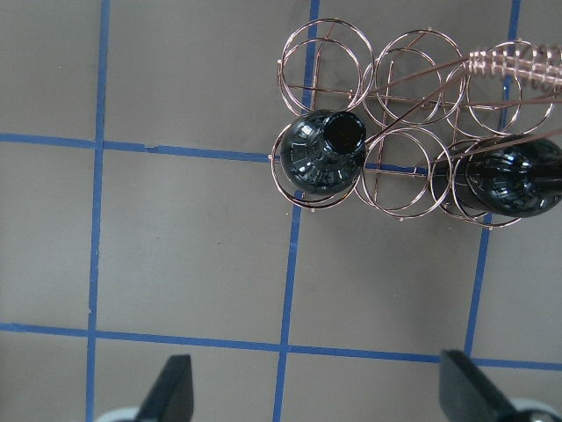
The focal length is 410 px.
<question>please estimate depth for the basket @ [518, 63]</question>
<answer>0.17 m.</answer>
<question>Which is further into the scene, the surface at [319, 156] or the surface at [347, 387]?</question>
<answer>The surface at [347, 387].</answer>
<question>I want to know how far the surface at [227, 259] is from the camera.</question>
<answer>0.51 m.</answer>
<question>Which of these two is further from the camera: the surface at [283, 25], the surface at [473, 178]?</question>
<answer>The surface at [283, 25].</answer>
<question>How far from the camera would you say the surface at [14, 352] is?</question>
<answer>0.52 m.</answer>
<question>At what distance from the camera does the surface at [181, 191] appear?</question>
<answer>0.50 m.</answer>
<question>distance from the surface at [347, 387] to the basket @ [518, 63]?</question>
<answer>0.46 m.</answer>
